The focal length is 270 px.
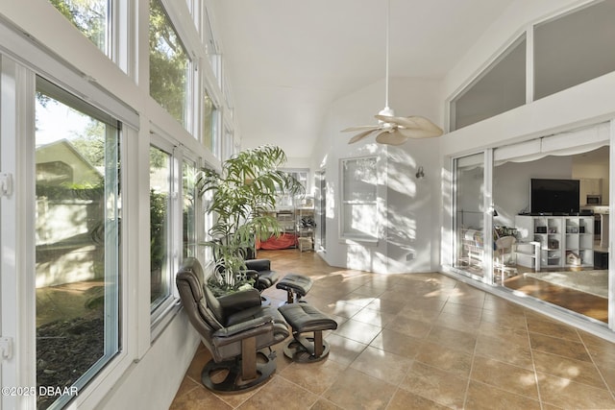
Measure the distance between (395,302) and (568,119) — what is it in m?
2.94

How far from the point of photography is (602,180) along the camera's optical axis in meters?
4.72

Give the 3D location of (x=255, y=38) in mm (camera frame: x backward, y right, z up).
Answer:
(-4105, -790, 2506)

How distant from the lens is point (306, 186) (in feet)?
33.1

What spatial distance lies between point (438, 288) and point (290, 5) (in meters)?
4.65

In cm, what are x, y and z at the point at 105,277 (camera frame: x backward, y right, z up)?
(-133, -99, -35)

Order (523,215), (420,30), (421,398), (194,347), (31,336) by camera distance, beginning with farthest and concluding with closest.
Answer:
1. (523,215)
2. (420,30)
3. (194,347)
4. (421,398)
5. (31,336)

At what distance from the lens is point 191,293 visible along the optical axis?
1938 millimetres

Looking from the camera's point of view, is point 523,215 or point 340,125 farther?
point 340,125

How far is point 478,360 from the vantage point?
242 centimetres

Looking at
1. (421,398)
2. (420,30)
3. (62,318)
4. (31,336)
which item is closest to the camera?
(31,336)

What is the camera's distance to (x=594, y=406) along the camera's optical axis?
1.88 meters

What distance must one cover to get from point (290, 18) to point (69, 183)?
11.9ft

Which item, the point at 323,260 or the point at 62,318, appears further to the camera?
the point at 323,260

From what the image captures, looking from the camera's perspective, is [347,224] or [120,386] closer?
[120,386]

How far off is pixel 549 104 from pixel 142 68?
4070 mm

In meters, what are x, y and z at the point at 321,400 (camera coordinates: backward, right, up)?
(-1.94, 0.10, -1.40)

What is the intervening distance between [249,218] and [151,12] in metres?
2.14

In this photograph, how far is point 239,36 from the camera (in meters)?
4.04

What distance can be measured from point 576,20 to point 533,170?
241cm

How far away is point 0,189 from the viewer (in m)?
0.78

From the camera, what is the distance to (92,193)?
123 centimetres

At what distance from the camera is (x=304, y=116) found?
7125mm
